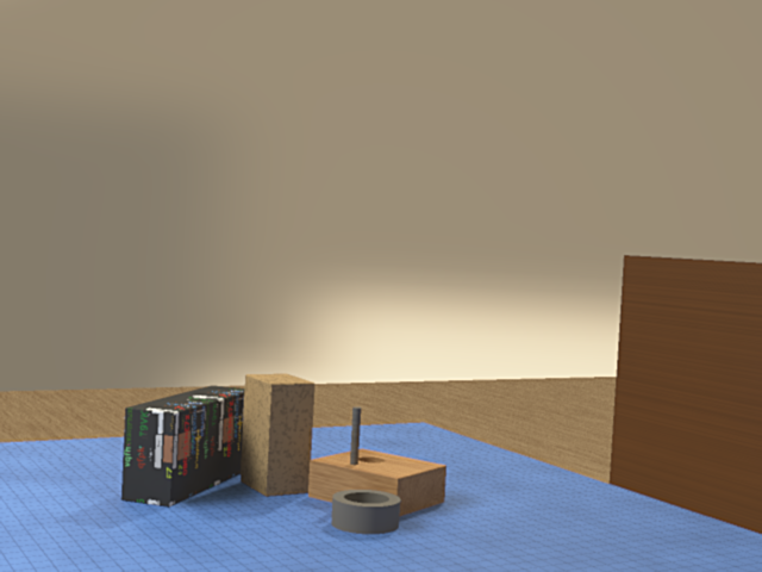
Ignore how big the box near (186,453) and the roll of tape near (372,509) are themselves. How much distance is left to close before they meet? 11.5 cm
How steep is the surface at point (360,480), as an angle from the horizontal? 90 deg
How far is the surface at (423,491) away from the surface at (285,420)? 11.7 cm
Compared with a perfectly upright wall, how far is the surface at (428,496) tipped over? 0 deg
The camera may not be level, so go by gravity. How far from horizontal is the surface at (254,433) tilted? 90 deg
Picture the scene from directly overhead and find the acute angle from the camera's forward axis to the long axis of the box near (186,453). 17 deg
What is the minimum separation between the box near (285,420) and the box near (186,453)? 1.0 cm
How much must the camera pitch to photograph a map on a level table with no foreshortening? 87 deg
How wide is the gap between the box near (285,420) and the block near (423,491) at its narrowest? 0.6 cm
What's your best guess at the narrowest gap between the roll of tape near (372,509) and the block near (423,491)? 0.7 cm
